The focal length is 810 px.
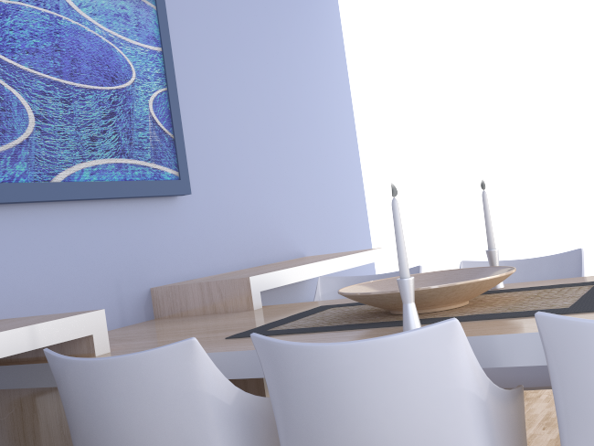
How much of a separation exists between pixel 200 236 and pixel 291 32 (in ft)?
5.02

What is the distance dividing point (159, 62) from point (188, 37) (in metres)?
0.38

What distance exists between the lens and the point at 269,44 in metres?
4.26

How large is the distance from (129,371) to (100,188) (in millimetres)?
1300

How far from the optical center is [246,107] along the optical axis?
3.98m

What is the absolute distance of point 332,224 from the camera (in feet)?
15.2

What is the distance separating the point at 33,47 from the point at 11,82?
6.7 inches

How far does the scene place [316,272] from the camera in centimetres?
342

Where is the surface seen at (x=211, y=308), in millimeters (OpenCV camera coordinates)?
(-320, 321, 3053)

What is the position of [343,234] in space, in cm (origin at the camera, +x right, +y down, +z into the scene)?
(27, 7, 475)

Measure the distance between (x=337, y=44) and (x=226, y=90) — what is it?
1.40 metres

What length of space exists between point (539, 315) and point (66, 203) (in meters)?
1.94

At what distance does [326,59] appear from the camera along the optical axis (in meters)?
4.85

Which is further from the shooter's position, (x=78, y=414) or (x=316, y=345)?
(x=78, y=414)

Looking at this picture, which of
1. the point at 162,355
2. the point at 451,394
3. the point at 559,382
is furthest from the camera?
the point at 162,355

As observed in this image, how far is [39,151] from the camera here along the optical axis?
2.68 m

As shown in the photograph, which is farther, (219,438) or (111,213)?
(111,213)

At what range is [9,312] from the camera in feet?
8.48

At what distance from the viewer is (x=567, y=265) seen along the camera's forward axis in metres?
2.77

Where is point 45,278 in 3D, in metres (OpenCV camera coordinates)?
(-0.84, 0.18, 2.73)

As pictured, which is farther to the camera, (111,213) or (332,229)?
(332,229)

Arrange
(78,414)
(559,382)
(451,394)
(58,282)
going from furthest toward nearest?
(58,282), (78,414), (451,394), (559,382)

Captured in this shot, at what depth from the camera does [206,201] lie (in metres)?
3.59
